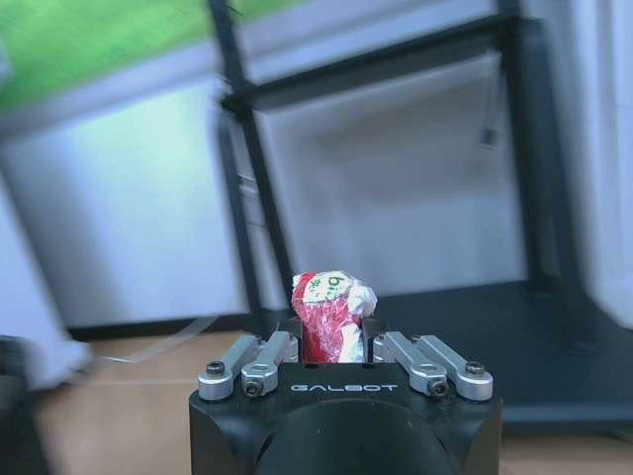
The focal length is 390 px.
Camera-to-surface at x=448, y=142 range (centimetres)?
85.3
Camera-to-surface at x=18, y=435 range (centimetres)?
33.8
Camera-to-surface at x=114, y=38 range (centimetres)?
98.7
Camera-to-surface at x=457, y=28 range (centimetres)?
52.9
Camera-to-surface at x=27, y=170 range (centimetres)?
119.1
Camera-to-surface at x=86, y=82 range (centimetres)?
104.6
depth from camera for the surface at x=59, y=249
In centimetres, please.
125.6
